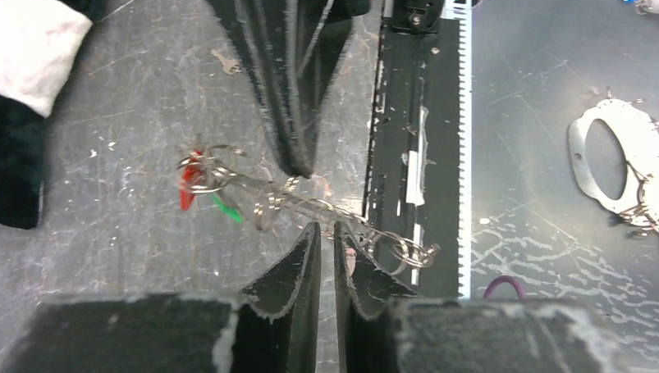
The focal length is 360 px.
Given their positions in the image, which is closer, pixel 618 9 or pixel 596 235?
pixel 596 235

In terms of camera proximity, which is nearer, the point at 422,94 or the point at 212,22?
the point at 422,94

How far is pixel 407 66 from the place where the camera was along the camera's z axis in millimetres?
492

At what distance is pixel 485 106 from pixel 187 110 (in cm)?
39.8

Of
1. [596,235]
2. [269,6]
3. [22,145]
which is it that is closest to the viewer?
[269,6]

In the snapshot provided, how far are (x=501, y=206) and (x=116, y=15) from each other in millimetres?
594

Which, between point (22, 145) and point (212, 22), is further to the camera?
point (212, 22)

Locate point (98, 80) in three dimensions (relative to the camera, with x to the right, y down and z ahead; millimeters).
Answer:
(-317, -145, 482)

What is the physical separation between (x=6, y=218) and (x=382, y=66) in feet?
1.594

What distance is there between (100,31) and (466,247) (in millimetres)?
580

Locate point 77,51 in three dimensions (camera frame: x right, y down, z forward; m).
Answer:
(-0.331, -0.178, 0.462)

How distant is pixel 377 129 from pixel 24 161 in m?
0.409

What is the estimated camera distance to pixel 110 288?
0.401m

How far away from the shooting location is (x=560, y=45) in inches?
19.89

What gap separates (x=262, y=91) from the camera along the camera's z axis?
0.127 m

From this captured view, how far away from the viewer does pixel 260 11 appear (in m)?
0.116

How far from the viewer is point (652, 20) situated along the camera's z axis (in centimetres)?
51.9

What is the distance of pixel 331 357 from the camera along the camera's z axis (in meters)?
0.382

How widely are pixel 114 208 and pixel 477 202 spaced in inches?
17.42

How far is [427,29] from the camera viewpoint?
0.500 meters

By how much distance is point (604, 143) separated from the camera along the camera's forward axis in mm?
459

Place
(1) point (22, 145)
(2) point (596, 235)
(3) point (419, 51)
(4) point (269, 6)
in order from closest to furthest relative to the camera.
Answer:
(4) point (269, 6) < (1) point (22, 145) < (2) point (596, 235) < (3) point (419, 51)

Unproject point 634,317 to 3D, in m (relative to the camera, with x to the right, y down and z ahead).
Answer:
(0.343, 0.148, 0.395)
